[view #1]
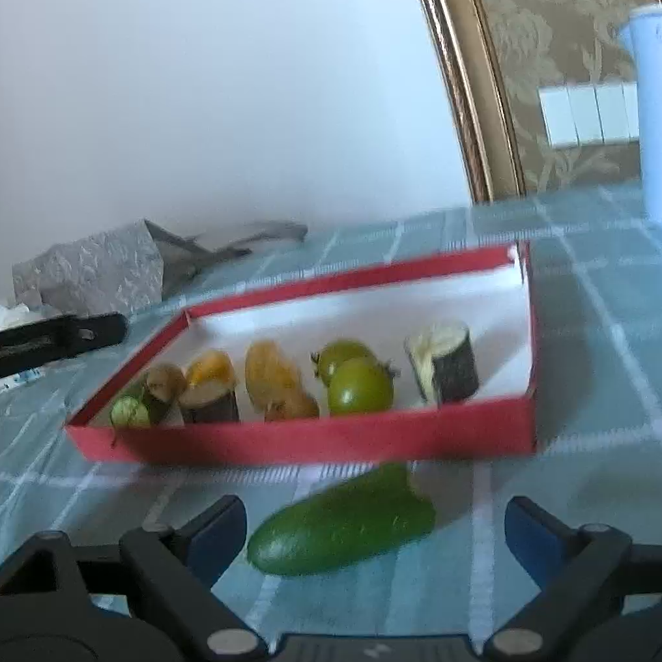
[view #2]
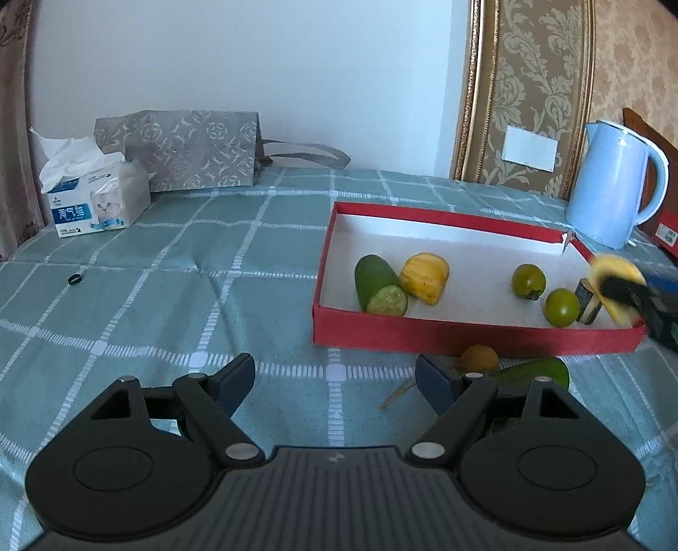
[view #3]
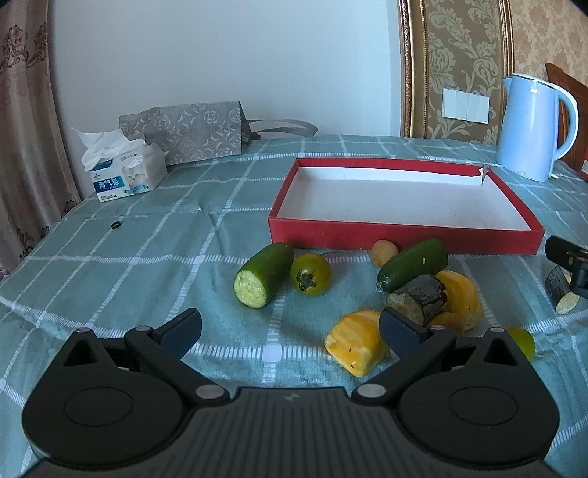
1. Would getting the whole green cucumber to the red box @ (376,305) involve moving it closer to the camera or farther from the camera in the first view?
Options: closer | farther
farther
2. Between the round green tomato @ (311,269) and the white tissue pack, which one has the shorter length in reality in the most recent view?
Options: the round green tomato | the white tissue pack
the round green tomato
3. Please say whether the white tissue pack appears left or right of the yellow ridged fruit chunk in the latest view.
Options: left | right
left
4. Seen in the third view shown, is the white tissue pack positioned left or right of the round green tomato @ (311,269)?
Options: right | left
left
